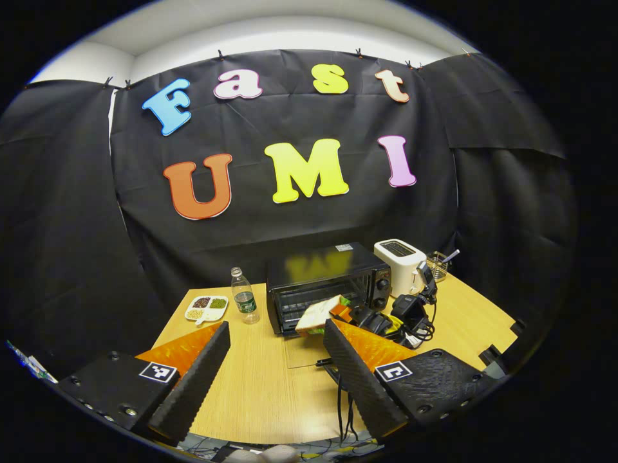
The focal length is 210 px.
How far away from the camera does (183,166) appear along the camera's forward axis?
729mm

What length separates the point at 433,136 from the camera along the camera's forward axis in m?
0.880

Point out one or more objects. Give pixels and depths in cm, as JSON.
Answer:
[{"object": "pale wooden tabletop", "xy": [256, 386], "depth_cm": 33.5}, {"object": "black electric oven", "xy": [323, 283], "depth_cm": 48.8}]

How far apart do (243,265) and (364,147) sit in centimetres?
84.9

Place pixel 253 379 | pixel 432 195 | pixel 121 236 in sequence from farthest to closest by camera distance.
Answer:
pixel 432 195
pixel 121 236
pixel 253 379

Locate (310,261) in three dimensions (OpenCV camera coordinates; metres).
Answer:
(0.006, 0.100, 0.601)

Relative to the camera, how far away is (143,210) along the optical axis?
2.316 ft

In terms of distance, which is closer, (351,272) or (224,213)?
(351,272)

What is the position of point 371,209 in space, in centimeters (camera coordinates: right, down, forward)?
(29.4, -11.5, 93.2)

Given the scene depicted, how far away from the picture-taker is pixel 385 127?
852 mm

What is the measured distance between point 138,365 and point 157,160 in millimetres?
972

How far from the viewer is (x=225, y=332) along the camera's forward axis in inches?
4.97

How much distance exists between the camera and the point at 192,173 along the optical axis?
0.748 m

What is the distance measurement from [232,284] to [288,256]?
0.660 ft

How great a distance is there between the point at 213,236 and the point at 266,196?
30.4 cm

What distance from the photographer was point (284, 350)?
1.515 ft

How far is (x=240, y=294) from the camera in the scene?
548 millimetres

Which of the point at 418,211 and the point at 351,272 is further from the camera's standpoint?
the point at 418,211
